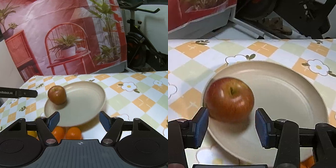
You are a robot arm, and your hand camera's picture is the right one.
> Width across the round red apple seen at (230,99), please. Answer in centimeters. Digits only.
6.7
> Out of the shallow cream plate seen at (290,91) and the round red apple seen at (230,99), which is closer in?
round red apple
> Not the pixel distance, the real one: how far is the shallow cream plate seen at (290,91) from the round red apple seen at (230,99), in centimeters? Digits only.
14.1
